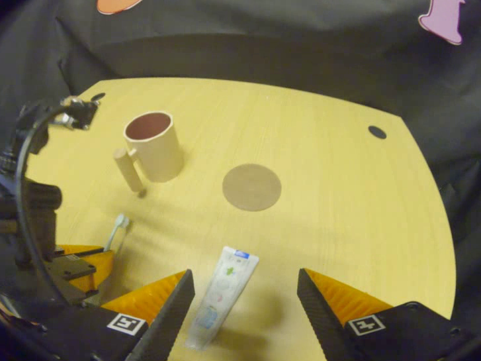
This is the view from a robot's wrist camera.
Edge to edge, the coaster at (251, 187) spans 0.09 m.
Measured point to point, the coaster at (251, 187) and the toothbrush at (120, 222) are 0.21 m apart.
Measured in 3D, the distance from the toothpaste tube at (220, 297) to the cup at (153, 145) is 0.23 m.
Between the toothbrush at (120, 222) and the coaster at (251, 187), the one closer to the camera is the toothbrush.
